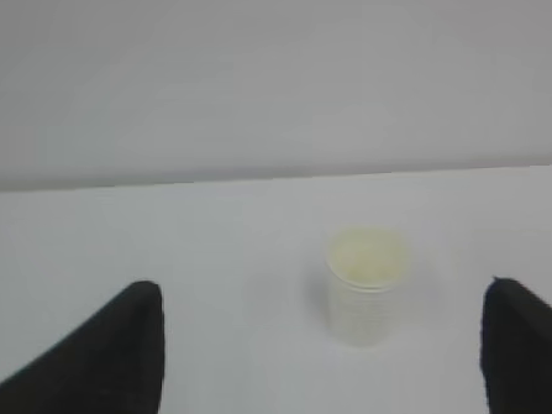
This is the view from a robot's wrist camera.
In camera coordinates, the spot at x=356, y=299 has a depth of forty-seven centimetres.
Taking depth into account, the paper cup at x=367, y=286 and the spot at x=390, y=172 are thirty centimetres apart.
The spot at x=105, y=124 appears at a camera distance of sixty-six centimetres.
